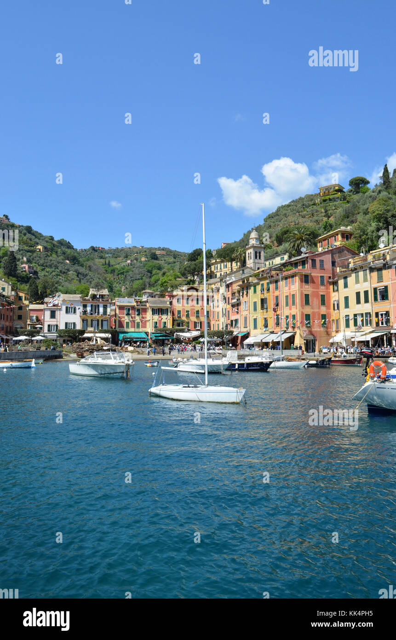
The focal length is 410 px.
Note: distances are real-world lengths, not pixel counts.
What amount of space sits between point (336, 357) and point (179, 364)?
23.7 meters

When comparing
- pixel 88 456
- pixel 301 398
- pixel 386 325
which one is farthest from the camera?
pixel 386 325

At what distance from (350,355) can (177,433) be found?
43.8m

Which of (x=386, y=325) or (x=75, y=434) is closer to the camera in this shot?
(x=75, y=434)

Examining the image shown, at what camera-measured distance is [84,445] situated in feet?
57.4

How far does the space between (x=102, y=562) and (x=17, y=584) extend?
166 cm

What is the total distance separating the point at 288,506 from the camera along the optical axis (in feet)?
36.3

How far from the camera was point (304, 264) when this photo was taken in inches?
2621

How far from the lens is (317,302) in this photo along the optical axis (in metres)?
66.1

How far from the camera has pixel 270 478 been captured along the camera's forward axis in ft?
43.4

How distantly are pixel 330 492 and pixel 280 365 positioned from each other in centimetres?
4387

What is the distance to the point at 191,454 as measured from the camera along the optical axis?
1594 centimetres

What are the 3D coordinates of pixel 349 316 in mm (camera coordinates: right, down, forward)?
(23057, -594, 61844)

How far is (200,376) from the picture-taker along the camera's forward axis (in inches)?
1806

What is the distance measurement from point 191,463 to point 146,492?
9.53 ft

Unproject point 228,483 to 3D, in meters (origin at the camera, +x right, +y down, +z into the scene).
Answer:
(0.95, 5.11, 12.77)

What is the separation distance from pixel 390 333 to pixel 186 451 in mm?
45585

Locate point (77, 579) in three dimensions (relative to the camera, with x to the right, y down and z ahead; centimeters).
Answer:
(-238, 515, 808)

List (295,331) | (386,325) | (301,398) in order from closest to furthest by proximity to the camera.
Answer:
(301,398) → (386,325) → (295,331)

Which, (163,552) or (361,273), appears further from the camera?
(361,273)

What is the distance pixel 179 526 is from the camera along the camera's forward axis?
1004 centimetres

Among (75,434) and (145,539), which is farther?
(75,434)

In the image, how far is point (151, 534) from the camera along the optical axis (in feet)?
31.8
